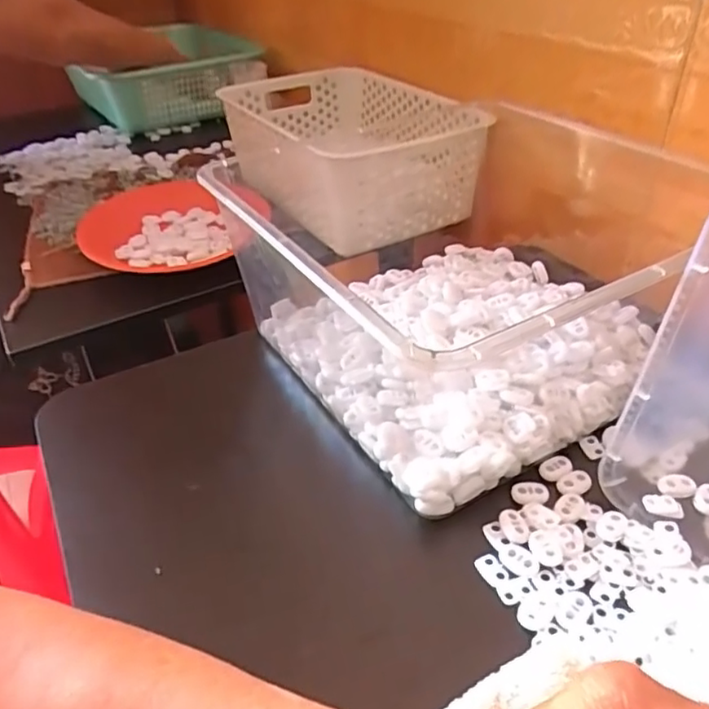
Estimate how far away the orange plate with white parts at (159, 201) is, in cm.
65.1
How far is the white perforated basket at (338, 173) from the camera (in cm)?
72.4
